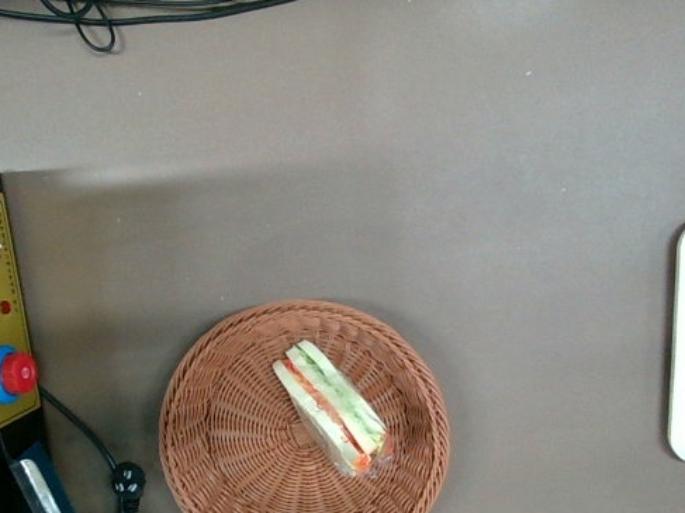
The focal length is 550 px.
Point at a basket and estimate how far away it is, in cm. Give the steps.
Position in the image: (238, 465)
Edge pixels: (159, 438), (449, 438)
Size in pixels = 449 - 159 = 290 px
True size ~ 29.3 cm
Depth = focal length * true size / size in pixels = 550 * 29.3 / 290 = 55.6 cm
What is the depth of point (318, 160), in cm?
55.9
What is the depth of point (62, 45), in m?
0.551
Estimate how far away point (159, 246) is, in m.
0.580
